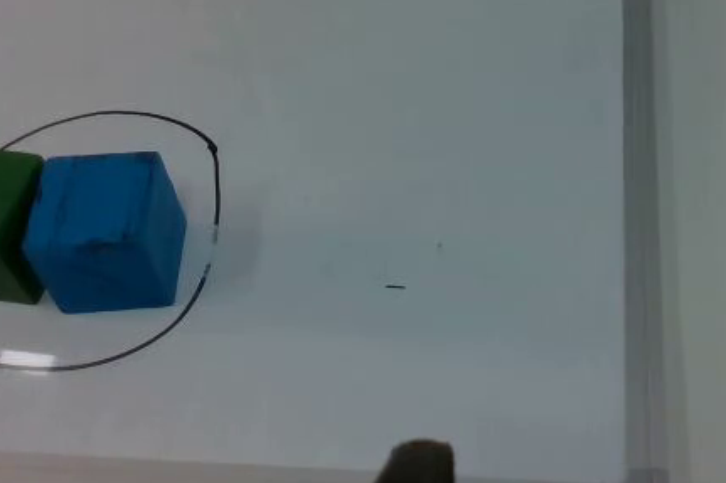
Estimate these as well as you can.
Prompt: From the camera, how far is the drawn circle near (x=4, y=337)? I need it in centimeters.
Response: 45.1cm.

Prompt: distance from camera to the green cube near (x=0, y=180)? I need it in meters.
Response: Around 0.440m.

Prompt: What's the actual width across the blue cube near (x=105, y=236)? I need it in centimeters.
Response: I'd say 7.1cm.

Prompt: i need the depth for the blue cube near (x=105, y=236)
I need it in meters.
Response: Its depth is about 0.418m.

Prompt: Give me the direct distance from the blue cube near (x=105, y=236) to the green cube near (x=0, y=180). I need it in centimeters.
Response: Around 6.2cm, point to point.

